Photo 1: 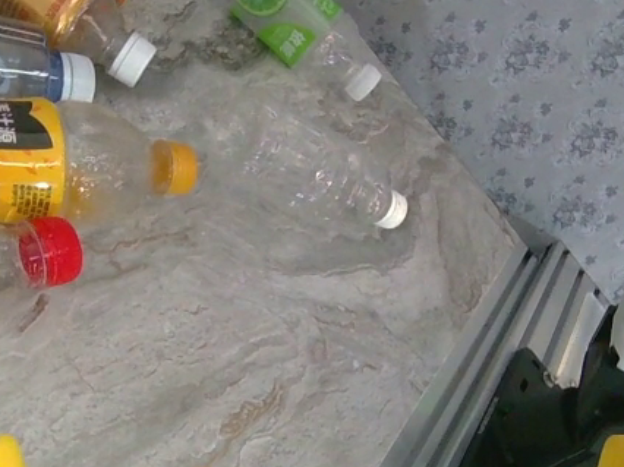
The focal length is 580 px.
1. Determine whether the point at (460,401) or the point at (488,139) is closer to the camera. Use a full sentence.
Of the point at (460,401) and the point at (488,139), the lower depth value goes to the point at (460,401).
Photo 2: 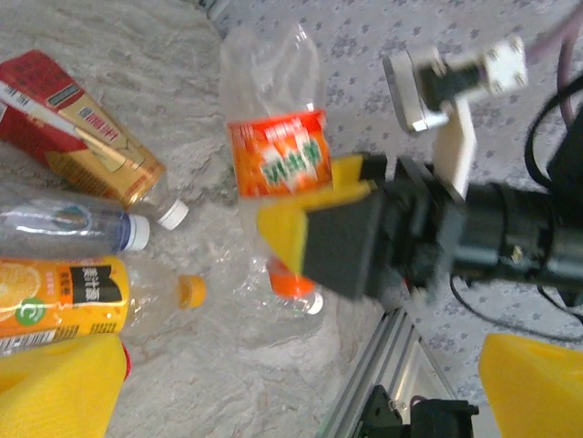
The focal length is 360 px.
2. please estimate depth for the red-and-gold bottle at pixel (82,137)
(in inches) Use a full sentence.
Seen from the camera, the red-and-gold bottle at pixel (82,137) lies at a depth of 11.3 inches.
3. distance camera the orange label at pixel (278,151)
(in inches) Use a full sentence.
The range from the camera to the orange label at pixel (278,151) is 7.3 inches.
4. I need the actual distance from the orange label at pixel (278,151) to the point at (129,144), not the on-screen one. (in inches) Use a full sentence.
Measured point to point, the orange label at pixel (278,151) and the point at (129,144) are 7.6 inches apart.
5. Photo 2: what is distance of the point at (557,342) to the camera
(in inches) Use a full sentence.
The point at (557,342) has a depth from the camera of 24.0 inches.
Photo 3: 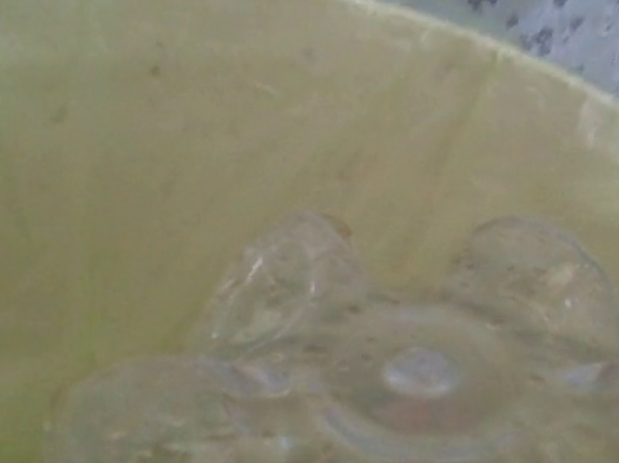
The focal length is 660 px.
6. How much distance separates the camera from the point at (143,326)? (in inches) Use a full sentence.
The photo places the point at (143,326) at a depth of 8.5 inches.
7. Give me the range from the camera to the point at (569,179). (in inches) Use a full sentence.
The point at (569,179) has a depth from the camera of 5.6 inches.
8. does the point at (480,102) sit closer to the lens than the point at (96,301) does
yes
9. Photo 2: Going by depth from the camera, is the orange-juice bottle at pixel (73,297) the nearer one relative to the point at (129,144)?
yes
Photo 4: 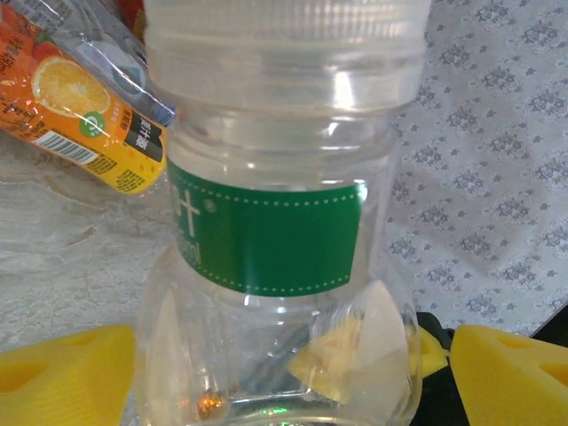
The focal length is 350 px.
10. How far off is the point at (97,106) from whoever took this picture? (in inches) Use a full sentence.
The distance from the camera to the point at (97,106) is 8.6 inches.
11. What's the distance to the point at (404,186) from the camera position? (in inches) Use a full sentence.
Seen from the camera, the point at (404,186) lies at a depth of 26.9 inches.
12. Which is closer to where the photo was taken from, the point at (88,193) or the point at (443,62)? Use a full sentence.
From the camera's viewpoint, the closer of the point at (88,193) and the point at (443,62) is the point at (88,193).
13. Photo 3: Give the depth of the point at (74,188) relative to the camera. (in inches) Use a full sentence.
The point at (74,188) appears at a camera distance of 6.1 inches.
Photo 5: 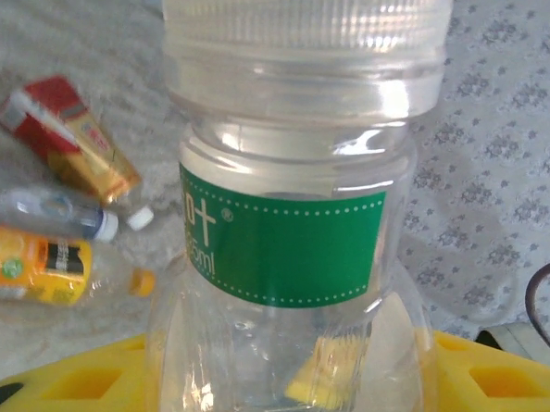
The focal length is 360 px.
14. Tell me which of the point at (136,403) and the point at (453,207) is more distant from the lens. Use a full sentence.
Between the point at (136,403) and the point at (453,207), the more distant from the lens is the point at (453,207).
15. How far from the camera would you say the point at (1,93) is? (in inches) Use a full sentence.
The point at (1,93) appears at a camera distance of 15.7 inches.
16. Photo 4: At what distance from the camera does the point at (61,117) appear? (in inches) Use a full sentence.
Seen from the camera, the point at (61,117) lies at a depth of 8.0 inches.
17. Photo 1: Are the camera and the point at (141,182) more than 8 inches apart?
yes
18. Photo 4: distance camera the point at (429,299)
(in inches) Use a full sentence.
The distance between the camera and the point at (429,299) comes out to 26.6 inches.
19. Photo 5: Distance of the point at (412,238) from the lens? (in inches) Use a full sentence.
The point at (412,238) sits 26.9 inches from the camera.
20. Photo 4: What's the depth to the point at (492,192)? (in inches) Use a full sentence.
Seen from the camera, the point at (492,192) lies at a depth of 24.5 inches.
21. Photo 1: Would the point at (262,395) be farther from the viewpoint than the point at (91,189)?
yes
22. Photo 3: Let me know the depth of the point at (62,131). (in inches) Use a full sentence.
Relative to the camera, the point at (62,131) sits at a depth of 5.5 inches.
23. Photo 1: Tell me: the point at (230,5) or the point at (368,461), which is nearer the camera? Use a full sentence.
The nearer to the camera, of the point at (230,5) and the point at (368,461), is the point at (368,461).
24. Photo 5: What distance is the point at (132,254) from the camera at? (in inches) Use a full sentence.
The point at (132,254) has a depth from the camera of 17.8 inches.
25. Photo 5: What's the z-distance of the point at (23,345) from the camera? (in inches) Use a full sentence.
From where the picture was taken, the point at (23,345) is about 12.8 inches away.
